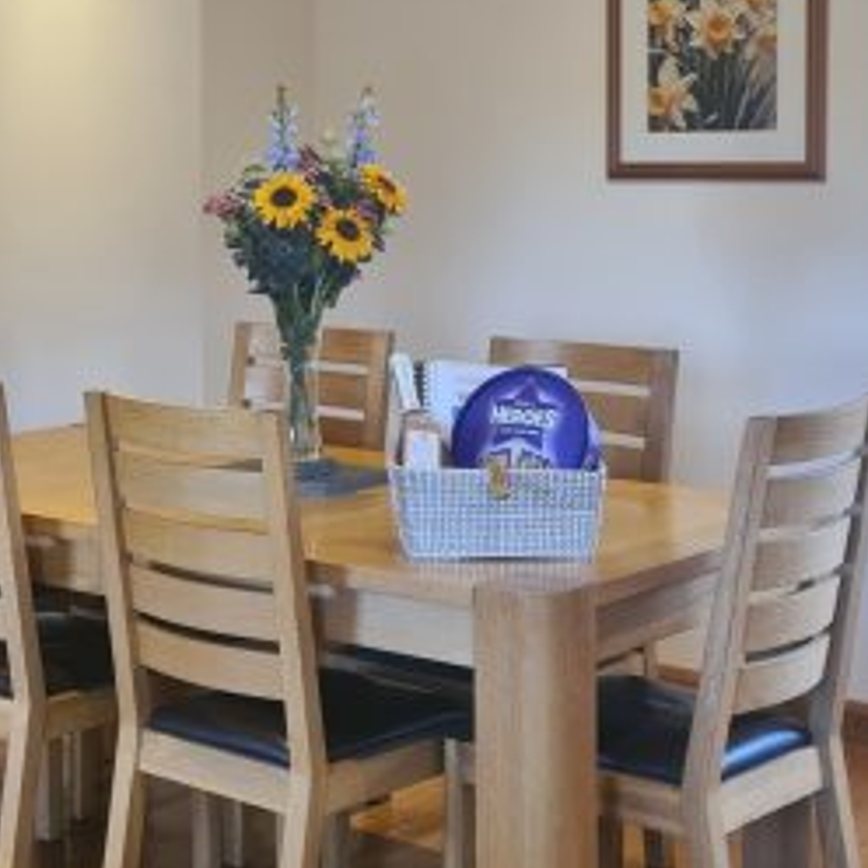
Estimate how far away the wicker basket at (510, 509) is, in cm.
267.2
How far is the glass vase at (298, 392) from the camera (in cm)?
332.2
